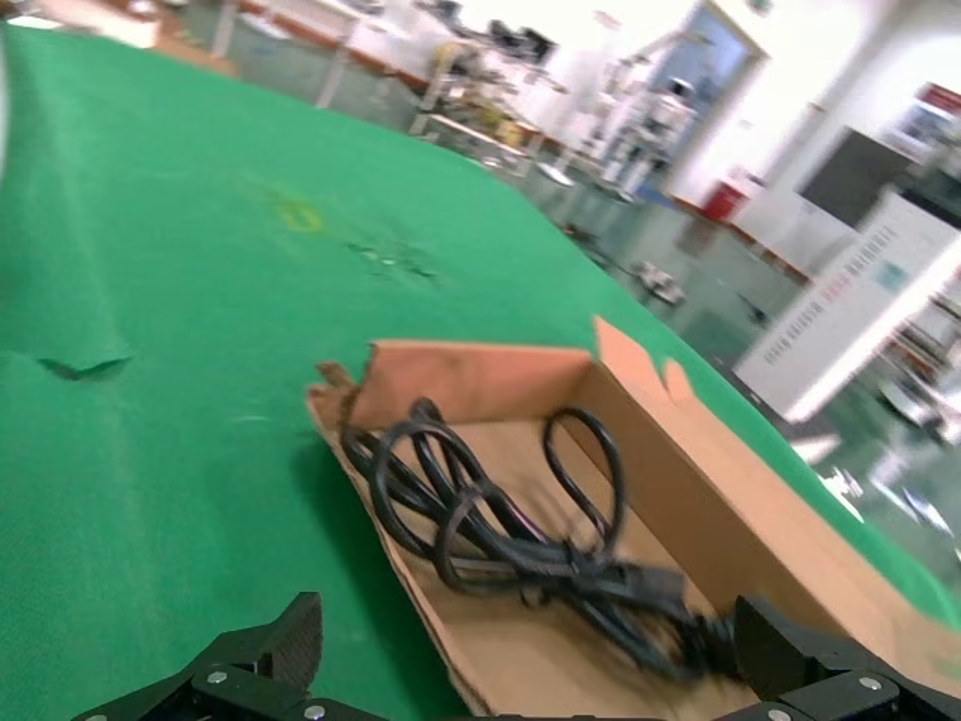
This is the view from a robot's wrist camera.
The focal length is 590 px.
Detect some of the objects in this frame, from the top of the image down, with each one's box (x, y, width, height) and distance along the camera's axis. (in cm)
black monitor: [521, 27, 35, 39]; 413.0 cm
white robot: [599, 78, 96, 123]; 529.1 cm
black monitor: [797, 128, 116, 100]; 585.1 cm
red bin: [701, 182, 47, 40]; 646.6 cm
open cardboard box: [308, 320, 653, 399]; 34.2 cm
black power cable: [342, 398, 397, 282]; 26.1 cm

